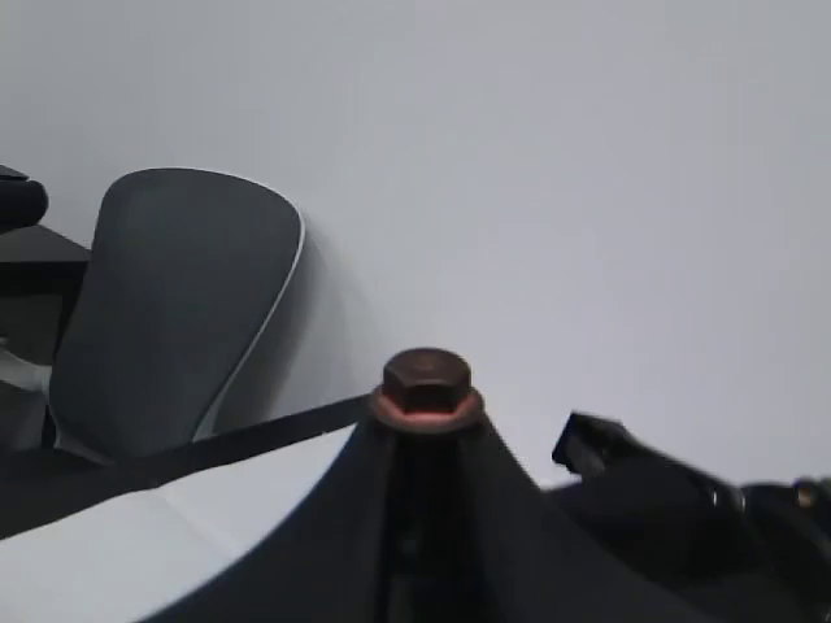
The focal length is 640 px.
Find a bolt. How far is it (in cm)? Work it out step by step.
Pixel: (425, 379)
Edges: (383, 380), (470, 380)
Span in the image = 470 - 383 = 87 px
Physical span ≈ 1.5 cm
Depth = focal length * physical span / span in the image = 640 * 1.5 / 87 = 11.0 cm
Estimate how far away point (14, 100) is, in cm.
152.3
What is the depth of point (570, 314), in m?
0.786
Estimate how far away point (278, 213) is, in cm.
98.4
